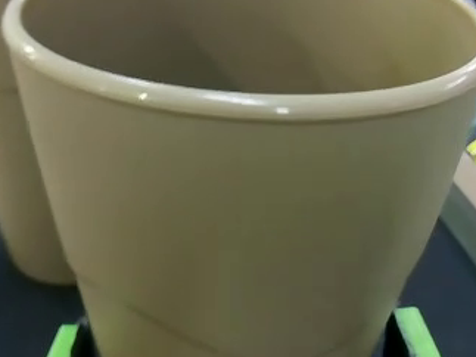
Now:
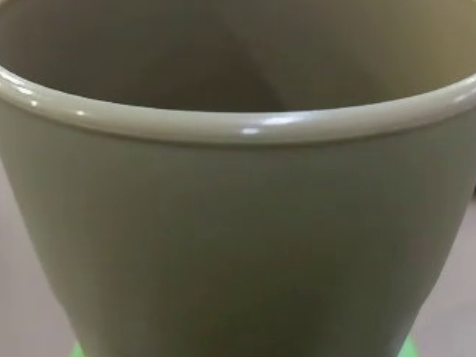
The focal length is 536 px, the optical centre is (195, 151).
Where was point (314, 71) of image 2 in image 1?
moved
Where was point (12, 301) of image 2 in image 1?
out of view
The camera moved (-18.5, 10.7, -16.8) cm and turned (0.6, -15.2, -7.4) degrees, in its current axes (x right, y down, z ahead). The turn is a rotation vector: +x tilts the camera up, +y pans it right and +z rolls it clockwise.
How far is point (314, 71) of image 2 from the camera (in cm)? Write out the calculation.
In image 1: it moved, so can't triangulate
Depth ≈ 11.7 cm
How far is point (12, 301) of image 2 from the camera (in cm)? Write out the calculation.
In image 1: out of view, so can't triangulate
Depth ≈ 25.5 cm
